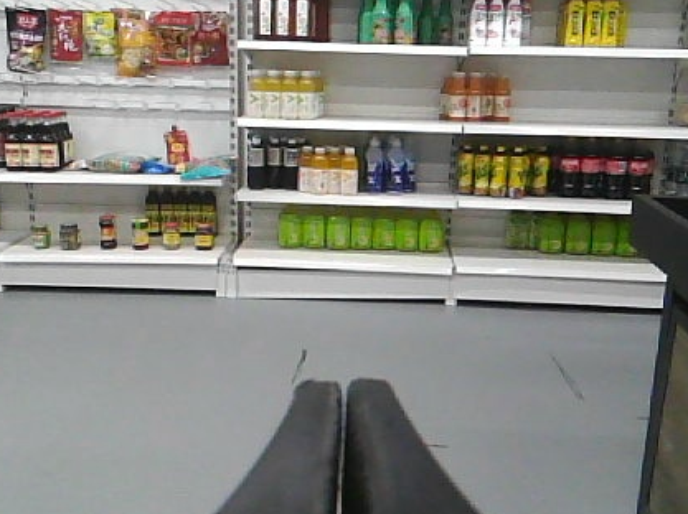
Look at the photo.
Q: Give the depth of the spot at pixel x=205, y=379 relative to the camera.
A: 250 cm
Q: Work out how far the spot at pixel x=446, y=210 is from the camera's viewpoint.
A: 345 cm
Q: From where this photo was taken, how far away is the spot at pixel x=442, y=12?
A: 327 cm
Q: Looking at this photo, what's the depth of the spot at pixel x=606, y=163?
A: 324 cm
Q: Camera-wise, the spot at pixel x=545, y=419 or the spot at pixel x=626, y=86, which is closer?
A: the spot at pixel x=545, y=419
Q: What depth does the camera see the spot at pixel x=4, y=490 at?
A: 188 cm
